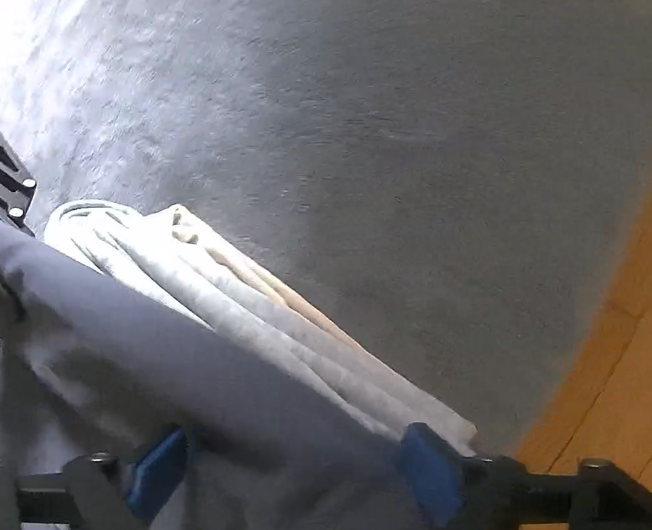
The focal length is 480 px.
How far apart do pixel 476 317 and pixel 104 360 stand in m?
0.169

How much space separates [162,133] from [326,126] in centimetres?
11.4

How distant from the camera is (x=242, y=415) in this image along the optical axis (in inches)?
6.04

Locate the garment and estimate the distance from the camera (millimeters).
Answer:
[169, 352], 161 millimeters

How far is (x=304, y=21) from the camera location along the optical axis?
24.7cm

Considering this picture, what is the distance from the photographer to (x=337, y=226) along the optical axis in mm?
248

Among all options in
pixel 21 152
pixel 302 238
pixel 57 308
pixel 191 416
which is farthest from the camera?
pixel 21 152

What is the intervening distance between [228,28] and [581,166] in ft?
0.698

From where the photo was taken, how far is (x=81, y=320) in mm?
179

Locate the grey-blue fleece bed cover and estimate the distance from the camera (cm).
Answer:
[334, 97], 24.2 cm

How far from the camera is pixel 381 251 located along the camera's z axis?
241 millimetres

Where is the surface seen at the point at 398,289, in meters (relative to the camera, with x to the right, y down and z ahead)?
(0.037, 0.012, 0.241)

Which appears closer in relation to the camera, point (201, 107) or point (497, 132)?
point (497, 132)

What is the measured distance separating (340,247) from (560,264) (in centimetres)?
11.0

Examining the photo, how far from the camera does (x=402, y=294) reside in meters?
0.242

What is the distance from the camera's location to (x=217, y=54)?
0.892 ft

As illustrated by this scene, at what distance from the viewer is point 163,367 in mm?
159

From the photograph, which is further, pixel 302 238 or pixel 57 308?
pixel 302 238

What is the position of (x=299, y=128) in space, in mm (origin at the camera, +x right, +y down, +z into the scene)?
(-13, -72, 250)
